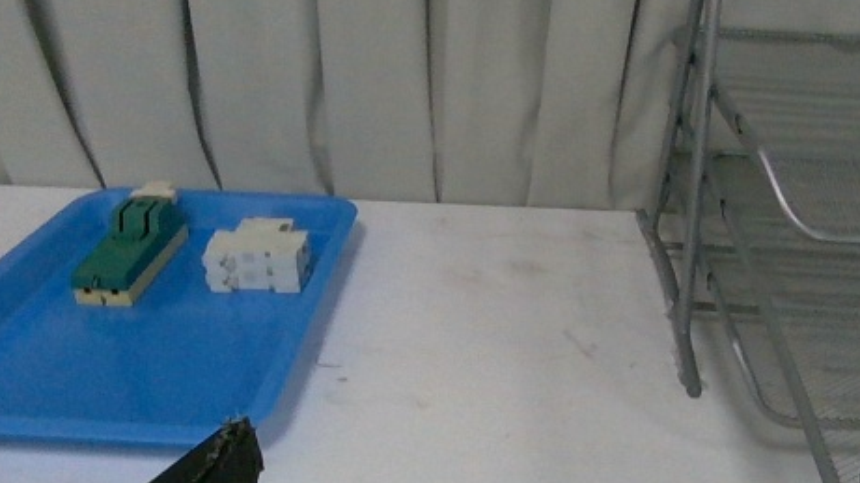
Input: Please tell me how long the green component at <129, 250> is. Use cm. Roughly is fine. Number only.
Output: 11
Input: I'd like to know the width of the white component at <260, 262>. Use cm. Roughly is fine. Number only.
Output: 8
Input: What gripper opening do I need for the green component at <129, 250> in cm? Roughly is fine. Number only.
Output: 5
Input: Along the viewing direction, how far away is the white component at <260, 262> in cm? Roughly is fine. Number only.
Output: 58
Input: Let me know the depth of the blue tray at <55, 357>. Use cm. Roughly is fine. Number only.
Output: 53
